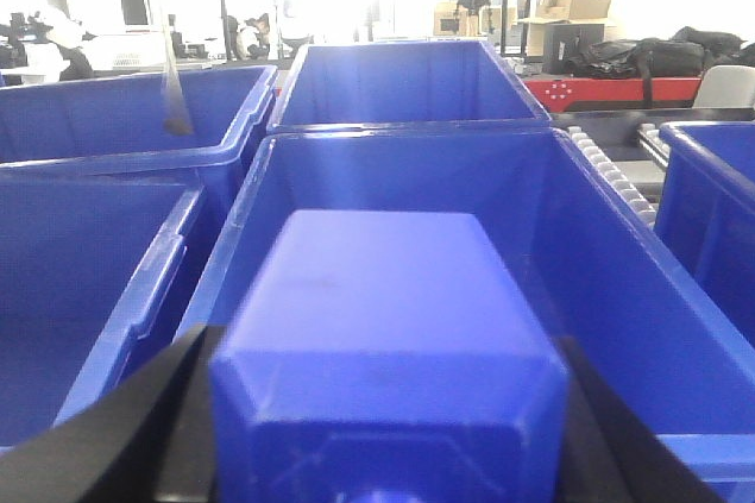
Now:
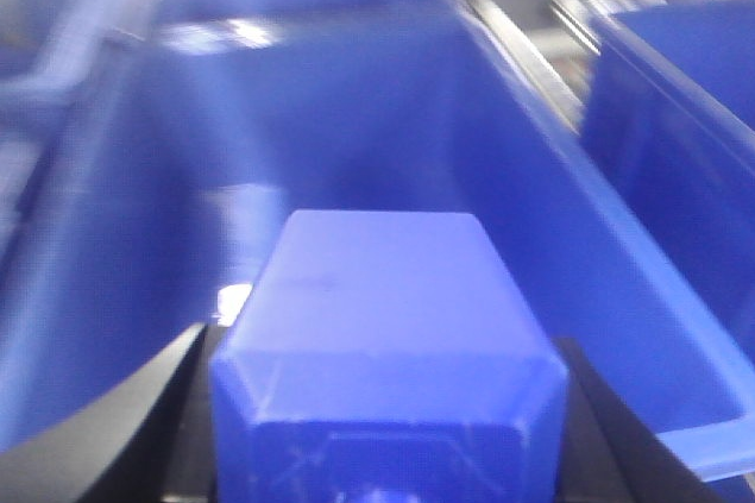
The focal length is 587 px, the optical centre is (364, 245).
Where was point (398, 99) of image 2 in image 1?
[490, 191]
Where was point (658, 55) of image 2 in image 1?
[729, 166]
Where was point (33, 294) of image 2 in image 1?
[202, 292]
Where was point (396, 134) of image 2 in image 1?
[485, 222]
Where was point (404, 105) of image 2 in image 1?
[495, 197]
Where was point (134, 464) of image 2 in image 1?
on the gripper
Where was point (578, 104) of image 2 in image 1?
[657, 211]
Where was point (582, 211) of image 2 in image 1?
[653, 281]
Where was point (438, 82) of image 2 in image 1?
[526, 180]
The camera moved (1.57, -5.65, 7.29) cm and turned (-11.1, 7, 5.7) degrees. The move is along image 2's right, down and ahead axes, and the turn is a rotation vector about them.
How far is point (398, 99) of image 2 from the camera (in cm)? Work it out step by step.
Same point in image 1: (490, 191)
Lens distortion: small
With the camera's turn undone = (490, 191) rotated by (11.1, -7, -5.7) degrees = (408, 66)
Shift in y = 66 - 99 = -33 px
Pixels from centre = 66 - 245 = -179 px
Depth = (focal length * move down - pixels from centre * move ahead) / shift = (587 * (-5.65) - (-179) * 7.29) / (-33) = (-3316.55 - (-1304.91)) / (-33) = -2011.64 / (-33) = 61.0 cm
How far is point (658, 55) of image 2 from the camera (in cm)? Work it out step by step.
Same point in image 1: (729, 166)
Lens distortion: small
With the camera's turn undone = (729, 166) rotated by (11.1, -7, -5.7) degrees = (637, 22)
Shift in y = 22 - 55 = -33 px
Pixels from centre = 22 - 245 = -223 px
Depth = (focal length * move down - pixels from centre * move ahead) / shift = (587 * (-5.65) - (-223) * 7.29) / (-33) = (-3316.55 - (-1625.67)) / (-33) = -1690.88 / (-33) = 51.2 cm
